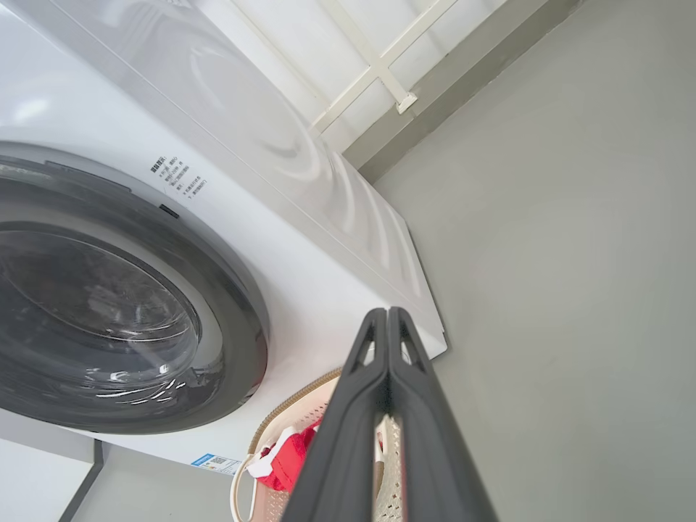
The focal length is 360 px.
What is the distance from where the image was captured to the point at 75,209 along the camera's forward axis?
36.1cm

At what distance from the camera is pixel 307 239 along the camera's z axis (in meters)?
0.45

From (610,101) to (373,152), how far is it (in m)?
0.72

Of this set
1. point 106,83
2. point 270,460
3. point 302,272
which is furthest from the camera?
point 270,460

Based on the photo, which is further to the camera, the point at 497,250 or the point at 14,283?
the point at 497,250

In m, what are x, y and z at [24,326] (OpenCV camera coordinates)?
(-0.492, 0.100, 0.558)

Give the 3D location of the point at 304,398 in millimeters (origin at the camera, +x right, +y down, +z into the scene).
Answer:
(-77, 244, 621)

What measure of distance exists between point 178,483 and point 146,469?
342 mm

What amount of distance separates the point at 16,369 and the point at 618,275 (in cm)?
91.5

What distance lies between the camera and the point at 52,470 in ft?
5.12

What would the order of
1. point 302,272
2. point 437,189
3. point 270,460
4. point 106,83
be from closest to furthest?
point 106,83, point 302,272, point 270,460, point 437,189

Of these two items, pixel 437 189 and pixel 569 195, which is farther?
pixel 437 189

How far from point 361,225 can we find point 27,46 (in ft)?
1.49

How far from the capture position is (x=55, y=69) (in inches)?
12.98

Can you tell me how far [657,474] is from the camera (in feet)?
1.06

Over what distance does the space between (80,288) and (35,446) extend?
160.1cm

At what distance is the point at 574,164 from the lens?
0.68 metres

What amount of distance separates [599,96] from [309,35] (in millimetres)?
892

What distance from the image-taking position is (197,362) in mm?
550

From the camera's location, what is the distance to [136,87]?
36.3cm

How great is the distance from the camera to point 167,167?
0.38 metres

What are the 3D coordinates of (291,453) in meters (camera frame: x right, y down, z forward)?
(-0.090, 0.305, 0.547)

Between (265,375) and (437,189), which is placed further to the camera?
(437,189)
